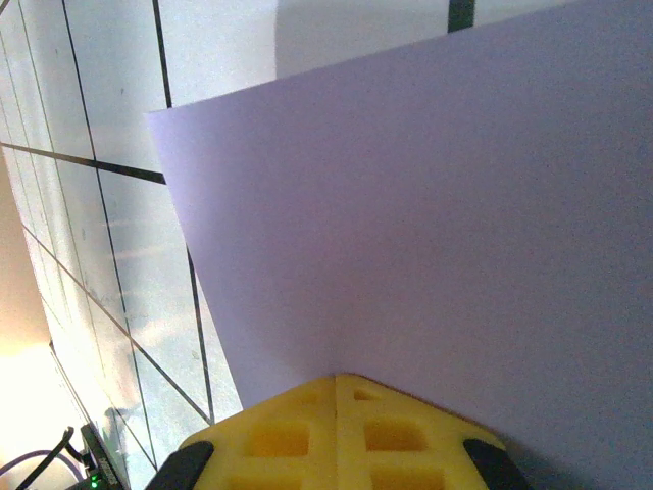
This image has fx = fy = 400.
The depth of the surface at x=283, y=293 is 103 mm.
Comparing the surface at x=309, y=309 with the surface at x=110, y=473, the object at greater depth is the surface at x=110, y=473.
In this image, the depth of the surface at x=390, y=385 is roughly 83 mm.
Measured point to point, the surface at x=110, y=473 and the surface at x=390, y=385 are 464 mm apart.
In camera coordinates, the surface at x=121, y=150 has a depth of 170 mm.
